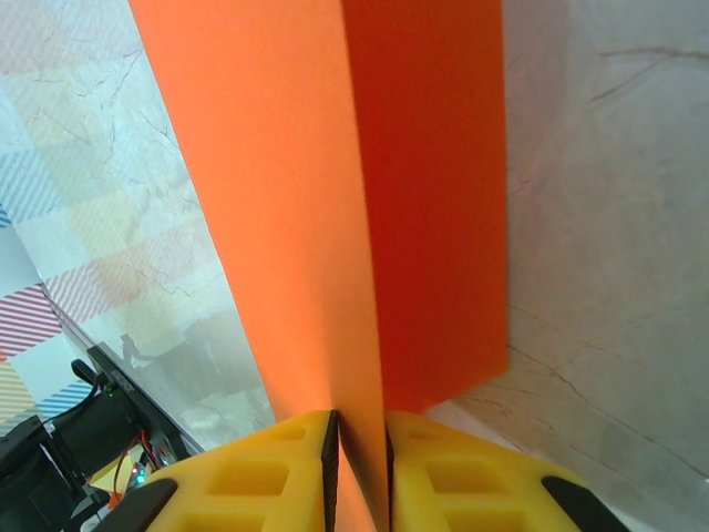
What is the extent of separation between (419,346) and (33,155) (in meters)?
0.316

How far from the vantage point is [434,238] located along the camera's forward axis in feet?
0.209

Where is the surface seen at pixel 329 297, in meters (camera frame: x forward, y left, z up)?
(0.077, 0.003, -0.005)

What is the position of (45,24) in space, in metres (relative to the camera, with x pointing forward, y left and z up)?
(0.171, 0.120, 0.096)

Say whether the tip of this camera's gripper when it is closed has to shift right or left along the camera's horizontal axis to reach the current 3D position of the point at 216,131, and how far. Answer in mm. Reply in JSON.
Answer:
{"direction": "left", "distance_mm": 30}

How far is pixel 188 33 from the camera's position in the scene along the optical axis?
0.087 m

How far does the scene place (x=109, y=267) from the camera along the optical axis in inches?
10.72

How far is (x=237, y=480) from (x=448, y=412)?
0.173ft

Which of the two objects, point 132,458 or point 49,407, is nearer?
point 132,458

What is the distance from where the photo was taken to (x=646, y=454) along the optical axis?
0.232ft

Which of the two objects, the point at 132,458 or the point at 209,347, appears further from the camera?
the point at 132,458

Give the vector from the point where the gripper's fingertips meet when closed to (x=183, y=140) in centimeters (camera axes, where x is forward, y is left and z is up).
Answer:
(2.9, 4.8, 7.1)

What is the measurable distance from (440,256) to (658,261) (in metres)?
0.029

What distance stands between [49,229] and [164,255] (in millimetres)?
245

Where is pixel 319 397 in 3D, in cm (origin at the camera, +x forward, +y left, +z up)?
(10.1, 0.7, -3.0)

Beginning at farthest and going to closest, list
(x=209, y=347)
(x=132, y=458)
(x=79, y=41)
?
(x=132, y=458), (x=209, y=347), (x=79, y=41)

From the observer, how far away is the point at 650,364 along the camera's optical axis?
64 millimetres

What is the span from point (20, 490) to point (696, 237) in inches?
17.38

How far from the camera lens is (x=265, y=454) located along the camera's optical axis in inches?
2.74

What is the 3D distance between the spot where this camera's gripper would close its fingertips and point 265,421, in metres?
0.114

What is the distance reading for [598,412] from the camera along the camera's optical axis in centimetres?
7.4

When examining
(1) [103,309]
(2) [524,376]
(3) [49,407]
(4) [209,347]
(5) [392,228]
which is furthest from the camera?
(3) [49,407]

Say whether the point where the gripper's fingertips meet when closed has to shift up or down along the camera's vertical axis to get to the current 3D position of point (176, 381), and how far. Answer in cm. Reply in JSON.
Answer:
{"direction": "down", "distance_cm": 3.9}

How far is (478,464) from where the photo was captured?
6.8 cm

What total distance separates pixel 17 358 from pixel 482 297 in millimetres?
745

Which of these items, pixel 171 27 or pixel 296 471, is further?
pixel 171 27

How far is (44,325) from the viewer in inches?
24.78
